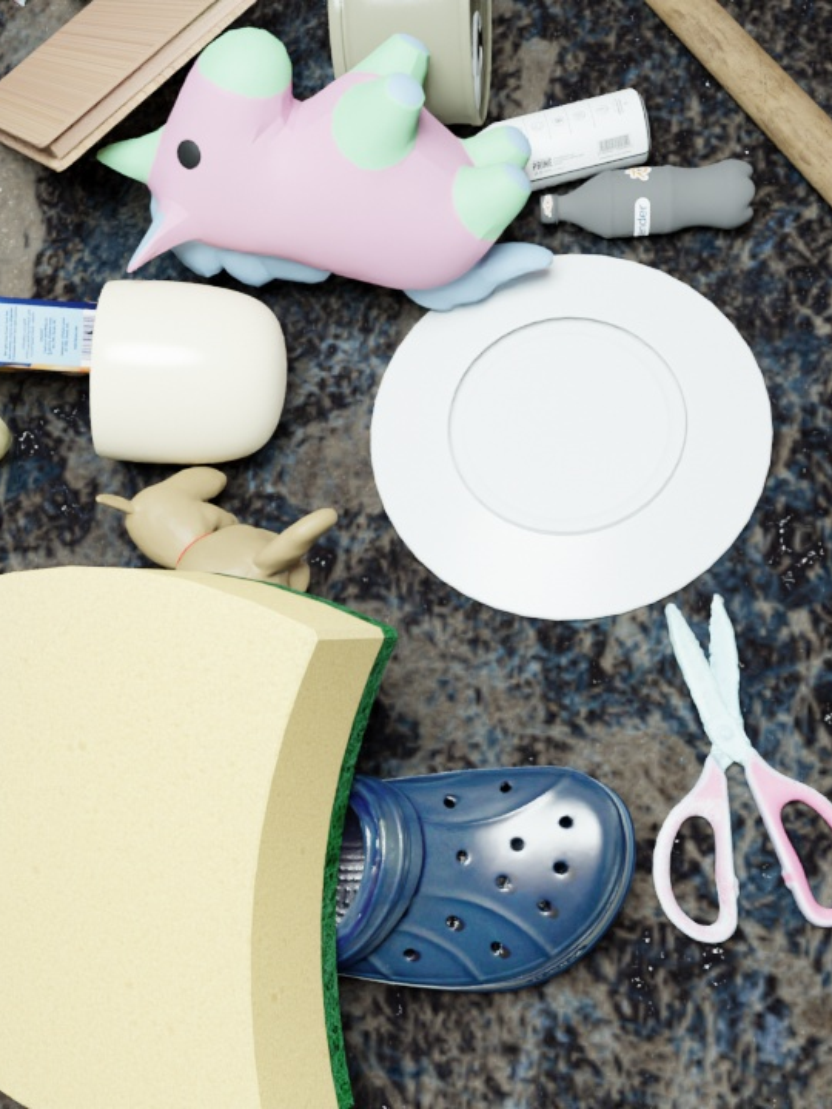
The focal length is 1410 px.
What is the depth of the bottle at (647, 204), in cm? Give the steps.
Edge pixels: (538, 210), (754, 191)
Real size ≈ 11.7 cm
Size in pixels = √((754 - 538)² + (210 - 191)²) = 217 px
Distance from the camera = focal length · real size / size in pixels = 1410 · 11.7 / 217 = 76.0 cm
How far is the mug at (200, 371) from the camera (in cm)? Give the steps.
Edge pixels: (89, 371), (287, 371)
Real size ≈ 10.9 cm
Size in pixels = 287 - 89 = 198 px
Distance from the camera = focal length · real size / size in pixels = 1410 · 10.9 / 198 = 77.6 cm
